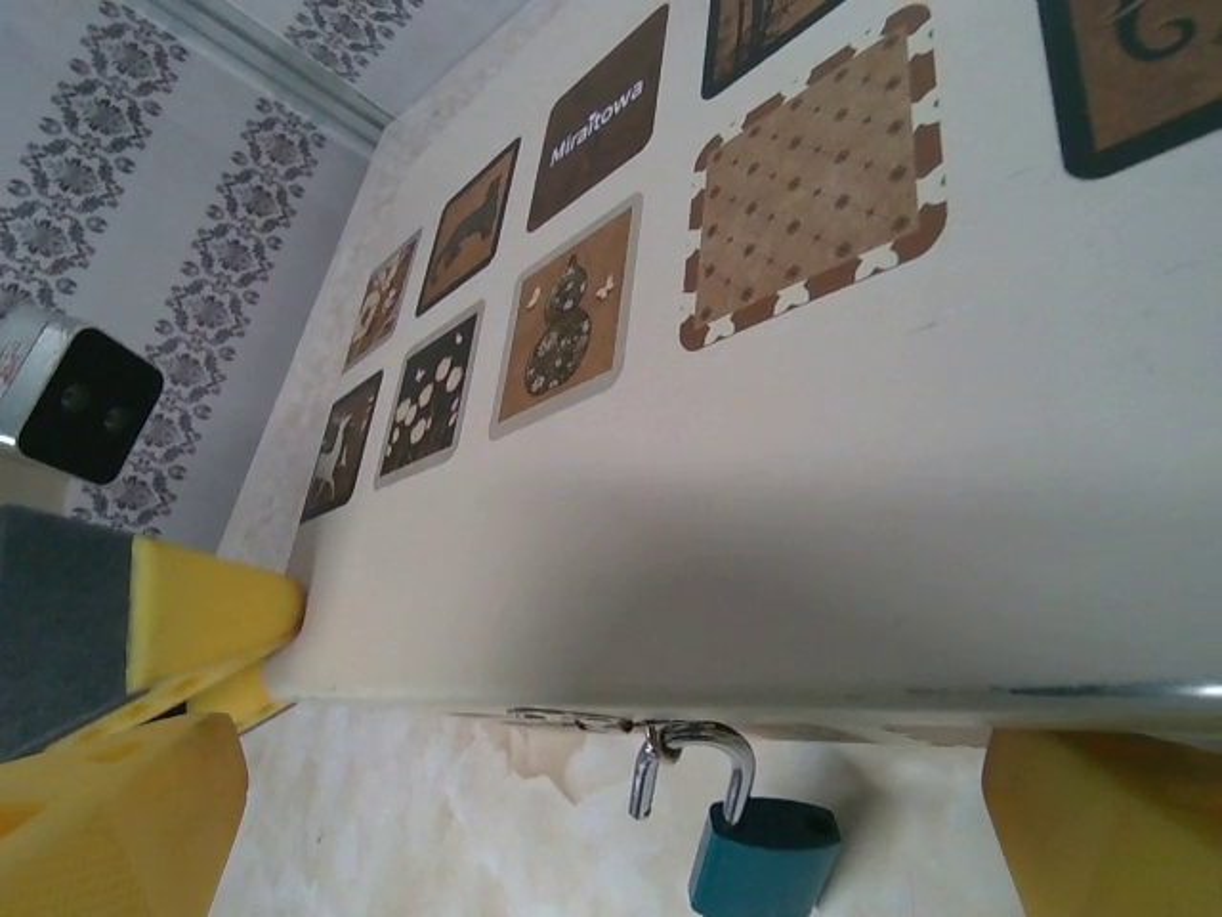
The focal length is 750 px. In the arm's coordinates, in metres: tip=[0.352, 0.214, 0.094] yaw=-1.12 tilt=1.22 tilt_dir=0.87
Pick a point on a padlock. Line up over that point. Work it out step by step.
Padlock: at (770, 851)
Where the gripper would land: (941, 816)
Gap right in the picture ≈ -0.022 m
Gap up in the picture ≈ -0.006 m
Picture right, in the arm's axes = (cos(yaw), sin(yaw)) = (cos(-1.12), sin(-1.12)) = (0.436, -0.900)
Picture up, in the arm's axes = (-sin(yaw), cos(yaw)) = (0.900, 0.436)
Move = gap right × picture right + gap up × picture up = -0.022 × (0.436, -0.900) + (-0.006) × (0.900, 0.436) = (-0.015, 0.017) m
Target = tip + move = (0.352, 0.214) + (-0.015, 0.017) = (0.337, 0.231) m
Distance to move = √((-0.015)² + 0.017²) = 0.023 m
Lined up before the move (within 0.02 m)? 0.023 ≥ 0.02, so no
